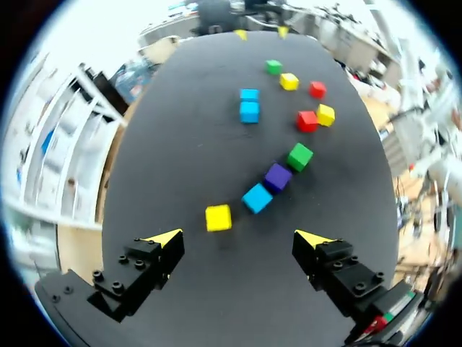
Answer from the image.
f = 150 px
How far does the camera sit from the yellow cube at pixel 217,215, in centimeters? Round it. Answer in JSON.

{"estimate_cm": 20}

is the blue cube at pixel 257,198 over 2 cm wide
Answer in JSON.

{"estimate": true}

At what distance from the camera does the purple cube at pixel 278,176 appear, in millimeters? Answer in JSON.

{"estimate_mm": 214}

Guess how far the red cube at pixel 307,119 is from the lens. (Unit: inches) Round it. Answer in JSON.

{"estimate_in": 10}

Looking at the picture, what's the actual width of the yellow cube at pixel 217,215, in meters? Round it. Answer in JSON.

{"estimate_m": 0.04}

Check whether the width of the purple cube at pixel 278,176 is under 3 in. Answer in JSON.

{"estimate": true}

